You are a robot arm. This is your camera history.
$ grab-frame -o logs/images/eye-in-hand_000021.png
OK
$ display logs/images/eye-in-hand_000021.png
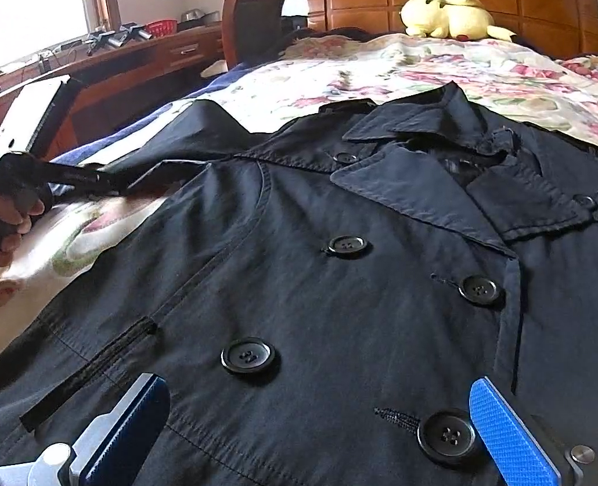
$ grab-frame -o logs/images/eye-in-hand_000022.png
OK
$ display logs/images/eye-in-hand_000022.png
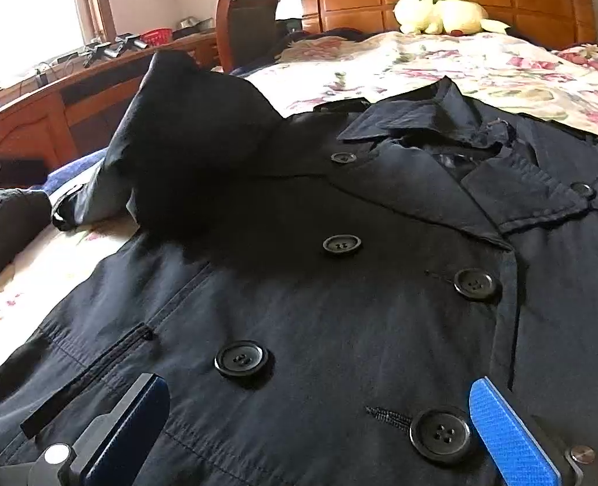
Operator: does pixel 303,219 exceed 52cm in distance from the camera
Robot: no
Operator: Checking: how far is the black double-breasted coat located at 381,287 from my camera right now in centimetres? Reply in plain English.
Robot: Roughly 18.4cm.
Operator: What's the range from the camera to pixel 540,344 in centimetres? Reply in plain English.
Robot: It's roughly 12.2cm from the lens.
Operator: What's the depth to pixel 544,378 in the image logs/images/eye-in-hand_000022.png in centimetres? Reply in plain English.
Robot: 10.8cm from the camera.
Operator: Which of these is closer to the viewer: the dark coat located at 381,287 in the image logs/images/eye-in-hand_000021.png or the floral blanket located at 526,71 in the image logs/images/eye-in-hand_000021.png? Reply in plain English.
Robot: The dark coat, it seems.
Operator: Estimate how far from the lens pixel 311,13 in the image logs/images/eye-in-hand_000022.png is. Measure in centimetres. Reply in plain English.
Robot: That's 154.1cm.
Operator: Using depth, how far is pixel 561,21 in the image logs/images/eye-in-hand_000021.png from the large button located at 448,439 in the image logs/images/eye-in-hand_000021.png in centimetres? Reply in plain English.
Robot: It comes to 183.3cm.
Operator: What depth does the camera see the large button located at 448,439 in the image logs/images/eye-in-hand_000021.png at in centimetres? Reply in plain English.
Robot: That's 9.9cm.
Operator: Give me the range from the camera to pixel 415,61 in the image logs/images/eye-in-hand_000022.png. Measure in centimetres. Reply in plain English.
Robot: Its depth is about 97.7cm.
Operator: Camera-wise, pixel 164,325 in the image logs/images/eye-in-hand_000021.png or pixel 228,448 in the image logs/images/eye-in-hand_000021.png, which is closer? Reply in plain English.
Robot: That's pixel 228,448 in the image logs/images/eye-in-hand_000021.png.
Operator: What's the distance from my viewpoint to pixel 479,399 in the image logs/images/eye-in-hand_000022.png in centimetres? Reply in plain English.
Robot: Maybe 9.6cm.
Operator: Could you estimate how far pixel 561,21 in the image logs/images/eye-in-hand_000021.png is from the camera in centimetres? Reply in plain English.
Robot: Maybe 109.3cm.
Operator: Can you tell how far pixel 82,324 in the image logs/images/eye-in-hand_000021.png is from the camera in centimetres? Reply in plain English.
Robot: The depth is 17.8cm.
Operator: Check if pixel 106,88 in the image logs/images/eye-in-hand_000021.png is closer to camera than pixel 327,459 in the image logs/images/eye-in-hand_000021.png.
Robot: no
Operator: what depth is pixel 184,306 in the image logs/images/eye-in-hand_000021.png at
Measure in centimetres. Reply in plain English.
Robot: 18.0cm.
